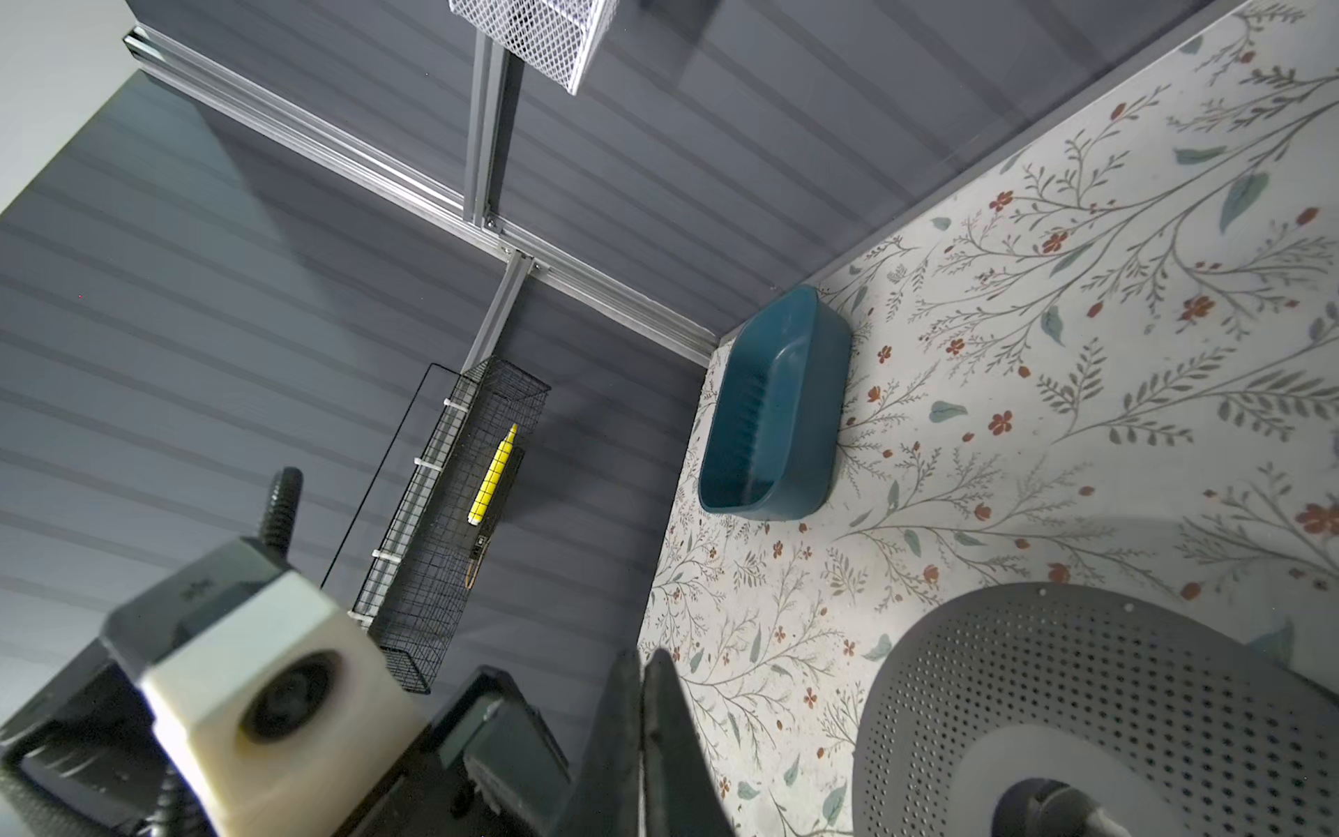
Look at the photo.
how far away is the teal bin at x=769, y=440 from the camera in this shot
The teal bin at x=769, y=440 sits about 573 millimetres away.
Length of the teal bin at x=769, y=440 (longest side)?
That's around 250 millimetres.
